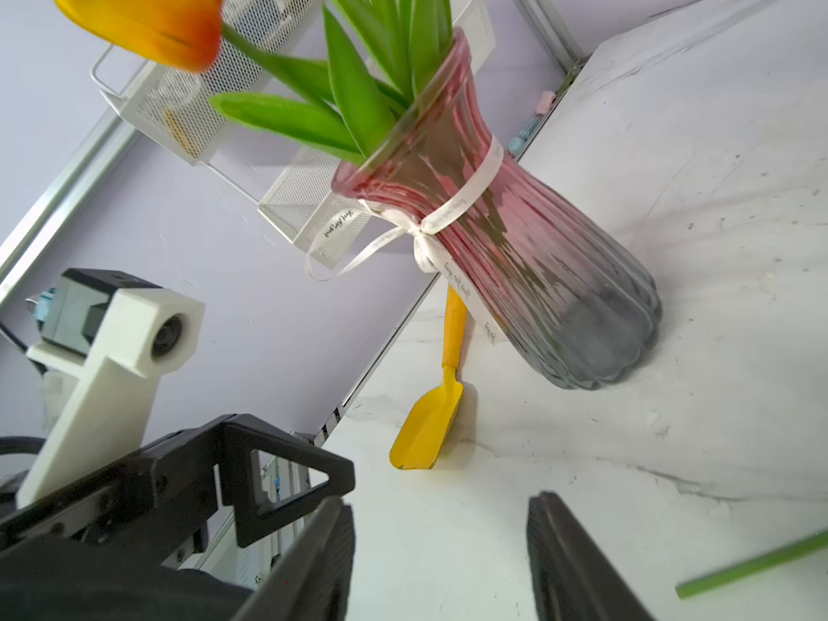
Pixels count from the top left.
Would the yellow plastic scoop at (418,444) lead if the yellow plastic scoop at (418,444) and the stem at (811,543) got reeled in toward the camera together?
no

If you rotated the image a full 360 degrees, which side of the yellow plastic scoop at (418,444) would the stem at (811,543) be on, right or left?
right

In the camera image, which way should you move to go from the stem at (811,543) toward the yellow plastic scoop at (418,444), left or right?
left

